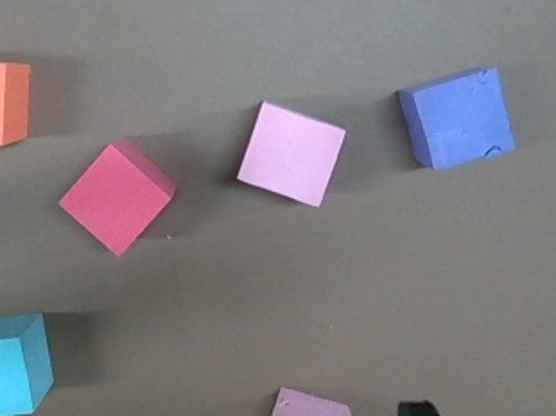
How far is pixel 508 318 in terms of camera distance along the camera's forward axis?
0.585 metres

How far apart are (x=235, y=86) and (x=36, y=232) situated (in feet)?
0.663

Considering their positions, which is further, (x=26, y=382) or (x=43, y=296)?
(x=43, y=296)

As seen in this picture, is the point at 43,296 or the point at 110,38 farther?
the point at 43,296

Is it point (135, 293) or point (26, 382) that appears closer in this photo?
point (26, 382)

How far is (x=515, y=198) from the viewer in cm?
56.6

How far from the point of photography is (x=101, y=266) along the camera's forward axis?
56.9cm

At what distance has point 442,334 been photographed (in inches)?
23.07

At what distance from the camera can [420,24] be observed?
538 mm

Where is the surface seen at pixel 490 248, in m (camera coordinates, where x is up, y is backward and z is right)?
(-0.032, -0.574, 0.171)

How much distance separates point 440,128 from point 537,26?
131 millimetres

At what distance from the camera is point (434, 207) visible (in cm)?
56.6

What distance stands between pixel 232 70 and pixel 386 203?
16.3cm

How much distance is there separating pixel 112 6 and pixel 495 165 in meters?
0.329

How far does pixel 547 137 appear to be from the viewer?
558mm

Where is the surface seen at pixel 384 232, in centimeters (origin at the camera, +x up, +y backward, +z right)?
(-1.9, -56.9, 8.5)

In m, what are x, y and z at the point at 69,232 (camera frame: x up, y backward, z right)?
(-0.020, -0.563, -0.171)

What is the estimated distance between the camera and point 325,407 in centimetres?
57.8

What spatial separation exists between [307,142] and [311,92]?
0.068 metres

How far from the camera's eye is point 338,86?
21.50 inches

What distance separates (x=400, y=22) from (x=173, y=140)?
0.662 ft
